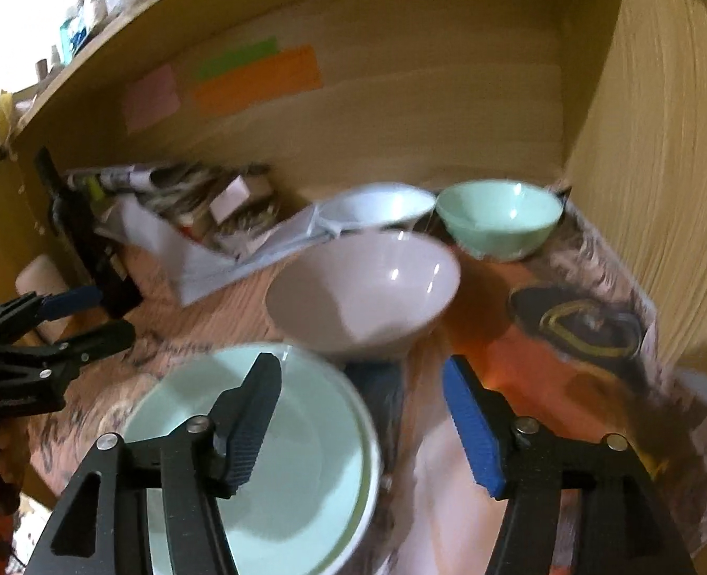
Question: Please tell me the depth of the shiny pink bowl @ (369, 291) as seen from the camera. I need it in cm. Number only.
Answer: 30.3

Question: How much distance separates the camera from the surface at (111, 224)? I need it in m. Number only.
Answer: 0.355

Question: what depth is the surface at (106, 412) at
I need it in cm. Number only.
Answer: 24.3

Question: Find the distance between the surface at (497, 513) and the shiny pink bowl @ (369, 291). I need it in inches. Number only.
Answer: 8.6

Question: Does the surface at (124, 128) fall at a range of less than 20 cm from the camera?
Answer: No.

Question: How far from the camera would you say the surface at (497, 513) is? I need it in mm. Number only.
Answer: 133

